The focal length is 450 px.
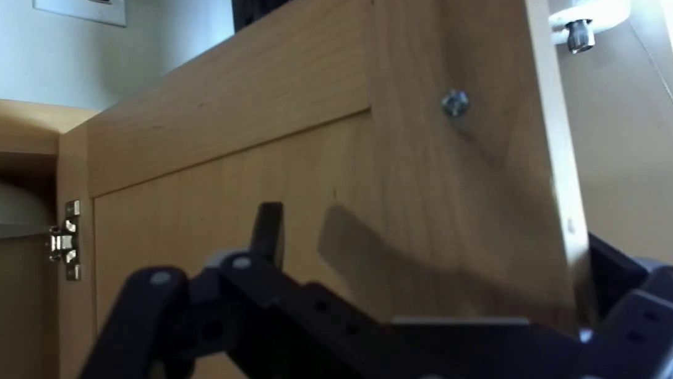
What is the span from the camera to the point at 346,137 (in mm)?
155

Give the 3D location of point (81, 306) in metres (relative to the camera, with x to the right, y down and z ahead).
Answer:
(-0.180, 0.082, 0.317)

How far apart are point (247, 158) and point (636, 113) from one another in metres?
0.813

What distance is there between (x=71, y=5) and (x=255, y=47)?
2.090 ft

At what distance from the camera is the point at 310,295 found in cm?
9.5

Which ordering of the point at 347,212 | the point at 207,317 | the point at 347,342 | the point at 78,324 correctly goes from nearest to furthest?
the point at 347,342, the point at 207,317, the point at 347,212, the point at 78,324

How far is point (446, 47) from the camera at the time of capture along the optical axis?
0.129 metres

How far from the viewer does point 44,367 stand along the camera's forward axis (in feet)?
1.851

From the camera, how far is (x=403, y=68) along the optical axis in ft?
0.454

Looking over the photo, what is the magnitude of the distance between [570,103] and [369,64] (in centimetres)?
83.3

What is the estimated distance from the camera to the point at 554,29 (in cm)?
73.6

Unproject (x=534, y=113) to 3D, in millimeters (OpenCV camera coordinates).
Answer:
(49, -19, 114)

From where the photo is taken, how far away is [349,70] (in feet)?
0.502

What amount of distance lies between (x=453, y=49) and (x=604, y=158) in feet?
2.677

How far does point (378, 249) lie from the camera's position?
146mm

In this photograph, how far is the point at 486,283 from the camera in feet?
0.405

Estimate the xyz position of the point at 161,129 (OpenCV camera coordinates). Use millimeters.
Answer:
(-94, -32, 239)

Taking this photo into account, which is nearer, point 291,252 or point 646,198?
point 291,252

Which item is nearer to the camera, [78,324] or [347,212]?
[347,212]

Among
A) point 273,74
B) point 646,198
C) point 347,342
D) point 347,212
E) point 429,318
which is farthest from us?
point 646,198

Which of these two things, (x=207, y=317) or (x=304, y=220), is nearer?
(x=207, y=317)

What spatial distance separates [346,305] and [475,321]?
0.096ft

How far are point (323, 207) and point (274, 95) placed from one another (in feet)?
0.166
